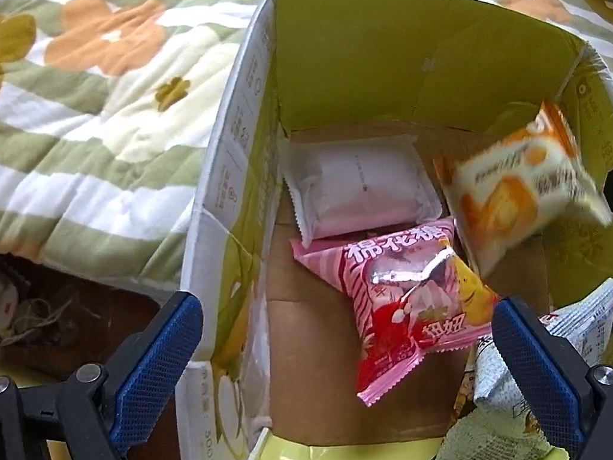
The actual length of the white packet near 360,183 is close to 4.2 inches.
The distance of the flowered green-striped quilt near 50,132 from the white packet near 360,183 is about 22.0 inches.
